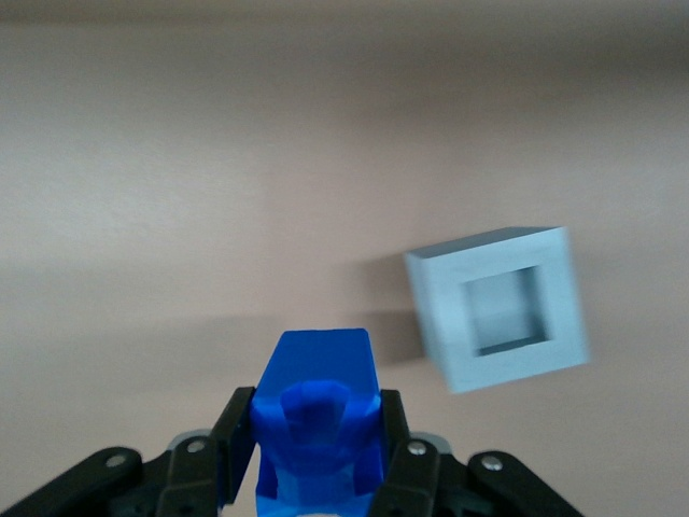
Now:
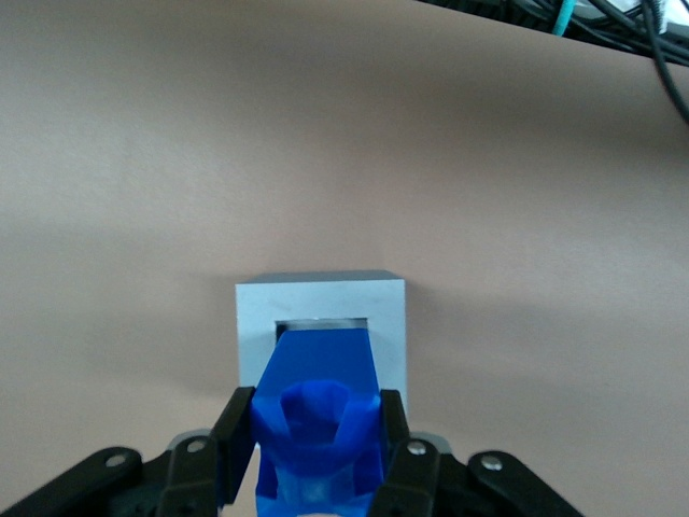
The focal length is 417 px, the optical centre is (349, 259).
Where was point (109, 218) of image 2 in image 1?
[263, 227]
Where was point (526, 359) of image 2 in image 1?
[645, 279]
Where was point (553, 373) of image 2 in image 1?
[671, 287]
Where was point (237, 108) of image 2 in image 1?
[355, 108]
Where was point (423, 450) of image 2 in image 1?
on the gripper
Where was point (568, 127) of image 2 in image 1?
[650, 64]
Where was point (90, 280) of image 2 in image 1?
[258, 284]
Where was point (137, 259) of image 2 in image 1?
[294, 258]
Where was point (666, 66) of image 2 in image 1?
out of view
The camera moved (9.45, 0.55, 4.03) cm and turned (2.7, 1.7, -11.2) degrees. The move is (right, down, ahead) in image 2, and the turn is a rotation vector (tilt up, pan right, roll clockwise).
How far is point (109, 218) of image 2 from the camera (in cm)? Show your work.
Same point in image 1: (263, 227)
Lens distortion: small
Corrected for the turn = (263, 227) rotated by (-2.7, -1.7, 11.2) degrees = (256, 229)
Parallax in x = 256 - 109 = 147 px
Pixels from centre = 256 - 349 = -93 px
Depth = (focal length * move right - pixels from centre * move ahead) / parallax = (417 * 9.45 - (-93) * 4.03) / 147 = (3940.65 - (-374.79)) / 147 = 4315.44 / 147 = 29.4 cm
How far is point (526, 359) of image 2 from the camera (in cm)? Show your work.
Same point in image 1: (645, 279)
Lens distortion: small
Corrected for the turn = (645, 279) rotated by (-2.7, -1.7, 11.2) degrees = (617, 353)
Parallax in x = 617 - 526 = 91 px
Pixels from centre = 617 - 349 = 268 px
Depth = (focal length * move right - pixels from centre * move ahead) / parallax = (417 * 9.45 - 268 * 4.03) / 91 = (3940.65 - 1080.04) / 91 = 2860.61 / 91 = 31.4 cm
